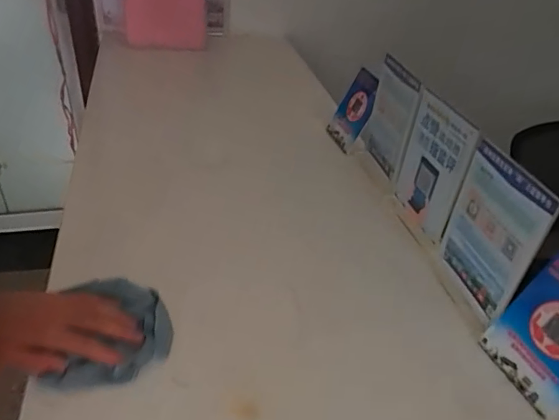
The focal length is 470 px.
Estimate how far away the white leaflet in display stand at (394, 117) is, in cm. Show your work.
Edges: (387, 53), (392, 180)
Actual span ≈ 24.2 cm
Apparent span = √((392 - 387)² + (180 - 53)²) = 127 px
Distance = focal length · actual span / apparent span = 470 · 24.2 / 127 = 89.6 cm
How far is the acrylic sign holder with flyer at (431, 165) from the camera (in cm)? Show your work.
Edges: (451, 106), (411, 229)
Actual span ≈ 21.1 cm
Apparent span = √((451 - 411)² + (229 - 106)²) = 129 px
Distance = focal length · actual span / apparent span = 470 · 21.1 / 129 = 76.9 cm
